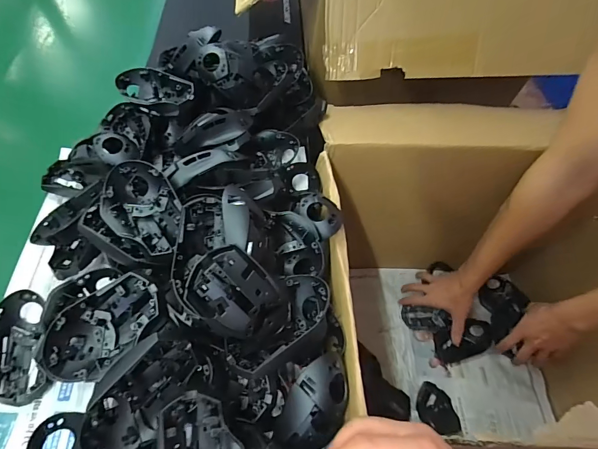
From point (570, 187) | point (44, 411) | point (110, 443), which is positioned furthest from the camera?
point (570, 187)

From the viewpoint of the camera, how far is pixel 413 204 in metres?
0.704

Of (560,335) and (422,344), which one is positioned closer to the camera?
(560,335)

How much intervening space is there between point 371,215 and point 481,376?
389mm

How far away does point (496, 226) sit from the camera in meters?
0.599

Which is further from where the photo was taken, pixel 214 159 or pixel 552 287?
pixel 552 287

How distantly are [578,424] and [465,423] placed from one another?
1.311 ft

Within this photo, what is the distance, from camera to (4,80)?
0.765 metres

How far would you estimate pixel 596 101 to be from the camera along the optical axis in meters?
0.472

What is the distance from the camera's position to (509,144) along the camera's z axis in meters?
0.572

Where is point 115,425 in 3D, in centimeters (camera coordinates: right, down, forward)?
(-16.5, 18.0, 30.1)

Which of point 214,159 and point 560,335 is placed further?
point 560,335

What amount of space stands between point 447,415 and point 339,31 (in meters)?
0.717

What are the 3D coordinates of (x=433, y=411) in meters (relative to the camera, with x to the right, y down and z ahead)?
(0.250, 0.353, 0.701)

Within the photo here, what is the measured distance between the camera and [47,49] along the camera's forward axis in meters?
1.022

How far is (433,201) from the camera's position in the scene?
68.3cm

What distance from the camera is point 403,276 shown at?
850mm

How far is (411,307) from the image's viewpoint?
2.734ft

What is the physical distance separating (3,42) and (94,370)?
86.3cm

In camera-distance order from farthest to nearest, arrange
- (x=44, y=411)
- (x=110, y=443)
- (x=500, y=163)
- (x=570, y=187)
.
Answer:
(x=500, y=163)
(x=570, y=187)
(x=44, y=411)
(x=110, y=443)

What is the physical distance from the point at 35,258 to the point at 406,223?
2.163 feet

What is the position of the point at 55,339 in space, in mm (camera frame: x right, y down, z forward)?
(-230, 108, 310)

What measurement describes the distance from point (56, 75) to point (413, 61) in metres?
1.101
